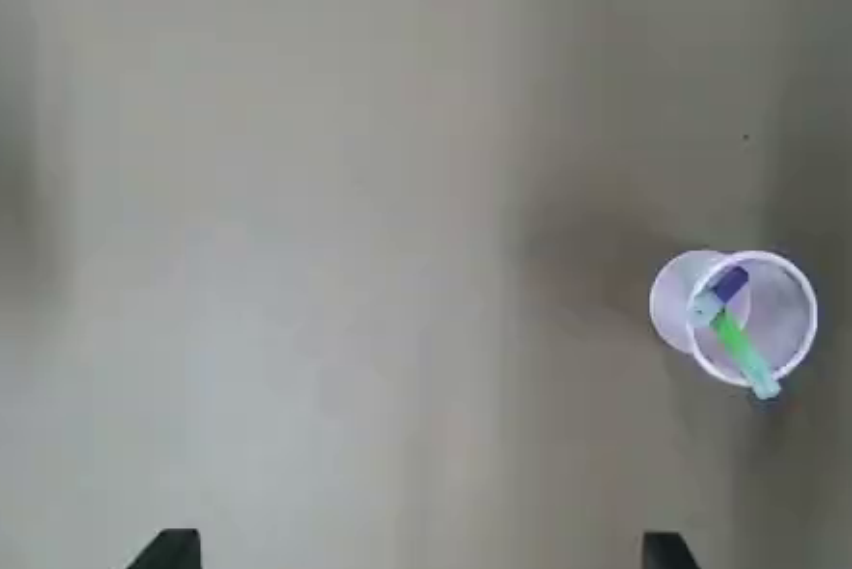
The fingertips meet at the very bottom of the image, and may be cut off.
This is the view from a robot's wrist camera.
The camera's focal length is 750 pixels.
<question>Relative to the TCP, is the green pen at (743, 353) off to the right? Yes or no?</question>
<answer>yes</answer>
<question>So how far away from us is the green pen at (743, 353) in this picture (mm)?</question>
<answer>498mm</answer>
